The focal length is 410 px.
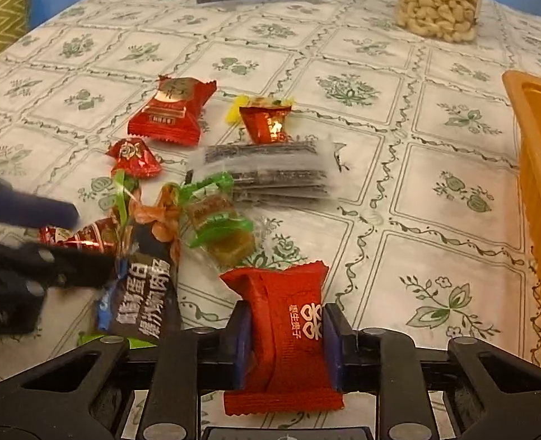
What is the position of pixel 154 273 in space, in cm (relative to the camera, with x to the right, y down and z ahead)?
(-5.1, 2.3, 17.9)

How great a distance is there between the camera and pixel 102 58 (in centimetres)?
37.7

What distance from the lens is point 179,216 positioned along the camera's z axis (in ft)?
0.666

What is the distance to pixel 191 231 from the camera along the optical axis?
19.7cm

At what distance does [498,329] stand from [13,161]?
0.326 m

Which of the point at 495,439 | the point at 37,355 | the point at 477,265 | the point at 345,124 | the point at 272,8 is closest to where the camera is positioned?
the point at 495,439

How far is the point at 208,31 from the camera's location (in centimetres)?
40.0

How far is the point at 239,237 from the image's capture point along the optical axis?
200mm

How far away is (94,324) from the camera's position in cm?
17.9

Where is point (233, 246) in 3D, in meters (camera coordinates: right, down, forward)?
(-0.018, 0.013, 0.199)

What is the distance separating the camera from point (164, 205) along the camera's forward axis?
0.665ft

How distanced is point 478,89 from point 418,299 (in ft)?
0.755

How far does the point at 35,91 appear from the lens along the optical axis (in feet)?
1.118

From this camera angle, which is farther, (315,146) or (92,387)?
(315,146)

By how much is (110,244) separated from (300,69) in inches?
9.04

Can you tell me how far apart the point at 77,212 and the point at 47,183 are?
5.9cm

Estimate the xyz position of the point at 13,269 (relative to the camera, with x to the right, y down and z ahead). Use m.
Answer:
(-0.094, 0.018, 0.132)

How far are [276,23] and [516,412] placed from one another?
0.437 meters

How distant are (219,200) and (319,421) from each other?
0.378ft

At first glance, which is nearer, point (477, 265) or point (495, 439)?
point (495, 439)

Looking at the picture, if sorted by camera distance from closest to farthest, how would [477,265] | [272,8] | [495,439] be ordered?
[495,439] → [477,265] → [272,8]

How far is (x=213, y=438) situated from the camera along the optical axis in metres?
0.057

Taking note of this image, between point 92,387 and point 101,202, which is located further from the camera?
point 101,202
